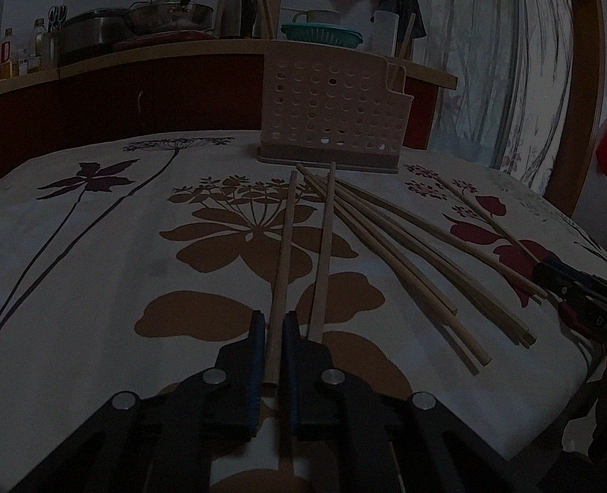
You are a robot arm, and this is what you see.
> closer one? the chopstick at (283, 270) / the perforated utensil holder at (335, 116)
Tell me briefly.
The chopstick is closest.
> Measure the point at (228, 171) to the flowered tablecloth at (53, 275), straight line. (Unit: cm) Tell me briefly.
20.4 centimetres or so.
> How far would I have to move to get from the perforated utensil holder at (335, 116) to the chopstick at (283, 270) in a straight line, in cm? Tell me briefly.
The distance is about 22.0 centimetres.
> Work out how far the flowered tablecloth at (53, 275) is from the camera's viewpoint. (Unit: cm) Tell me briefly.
It's about 13.0 centimetres away.
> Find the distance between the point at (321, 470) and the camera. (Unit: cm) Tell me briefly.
Looks like 7.8 centimetres.
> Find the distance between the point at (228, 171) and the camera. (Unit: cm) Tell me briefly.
Depth: 29.3 centimetres.
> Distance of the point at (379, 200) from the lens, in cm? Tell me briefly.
The camera is 26.3 centimetres from the point at (379, 200).
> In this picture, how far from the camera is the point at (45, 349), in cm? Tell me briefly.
It's 9.0 centimetres away.
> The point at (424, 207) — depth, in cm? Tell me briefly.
It's roughly 27.6 centimetres from the lens.
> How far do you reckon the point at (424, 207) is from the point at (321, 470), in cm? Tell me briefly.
Looks like 25.6 centimetres.
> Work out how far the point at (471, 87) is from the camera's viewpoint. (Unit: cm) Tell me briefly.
Depth: 118.9 centimetres.
